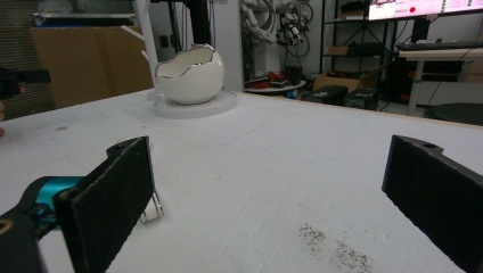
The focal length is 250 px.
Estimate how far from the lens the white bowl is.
I'd say 42 cm.
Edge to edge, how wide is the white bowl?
It's about 12 cm across.
